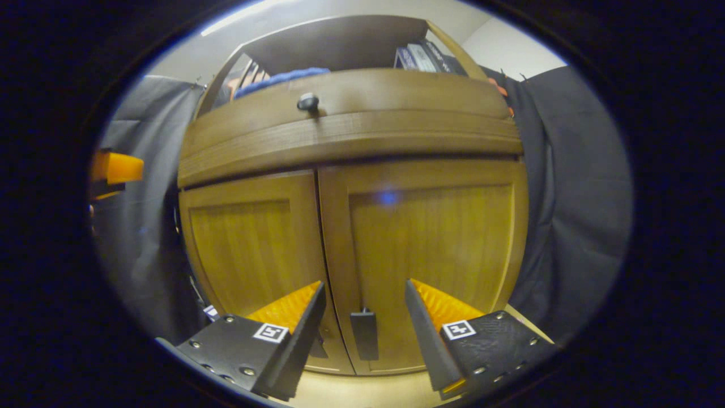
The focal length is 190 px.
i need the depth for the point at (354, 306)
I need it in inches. Its depth is about 7.7 inches.
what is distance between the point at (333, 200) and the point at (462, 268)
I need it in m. Roughly 0.181 meters in a straight line.
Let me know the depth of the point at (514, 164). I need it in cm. I'd say 17.2 centimeters.
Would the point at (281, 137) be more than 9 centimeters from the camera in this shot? yes
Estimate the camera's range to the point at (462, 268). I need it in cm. Maybe 19.2 centimeters.
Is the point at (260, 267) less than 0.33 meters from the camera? yes
